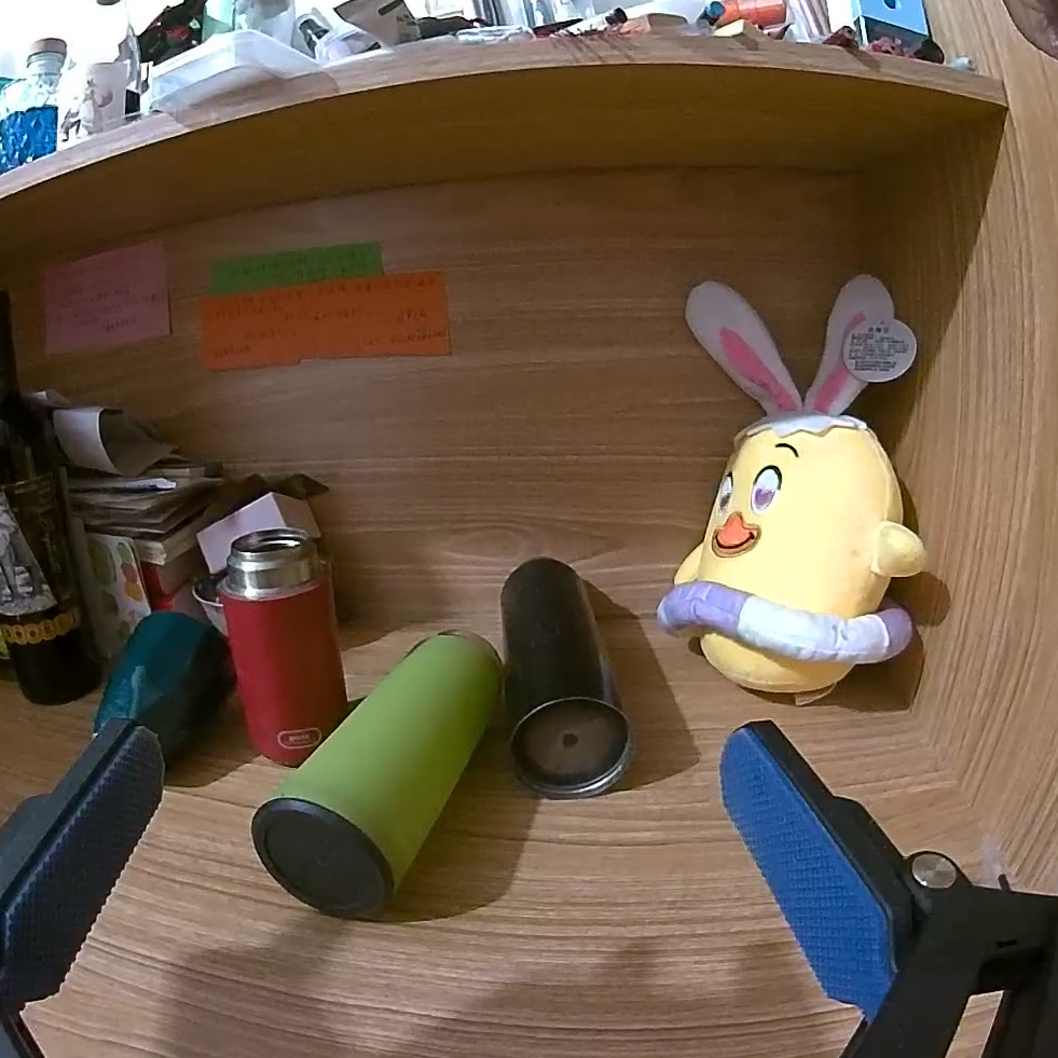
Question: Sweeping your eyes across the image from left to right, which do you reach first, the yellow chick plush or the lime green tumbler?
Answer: The lime green tumbler

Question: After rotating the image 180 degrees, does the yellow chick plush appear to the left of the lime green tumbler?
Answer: Yes

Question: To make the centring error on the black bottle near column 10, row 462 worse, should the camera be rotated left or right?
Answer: Right

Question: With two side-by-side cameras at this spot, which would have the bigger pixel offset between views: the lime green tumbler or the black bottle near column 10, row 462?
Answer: The lime green tumbler

